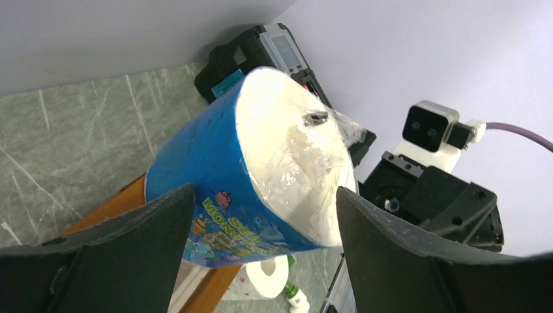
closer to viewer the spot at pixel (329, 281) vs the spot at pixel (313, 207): the spot at pixel (313, 207)
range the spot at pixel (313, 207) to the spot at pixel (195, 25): 50.4 cm
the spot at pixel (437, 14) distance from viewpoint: 57.2 cm
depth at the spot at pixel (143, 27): 44.0 cm
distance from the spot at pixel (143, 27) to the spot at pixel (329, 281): 75.8 cm
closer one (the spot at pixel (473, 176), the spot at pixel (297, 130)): the spot at pixel (297, 130)
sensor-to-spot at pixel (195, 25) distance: 53.0 cm
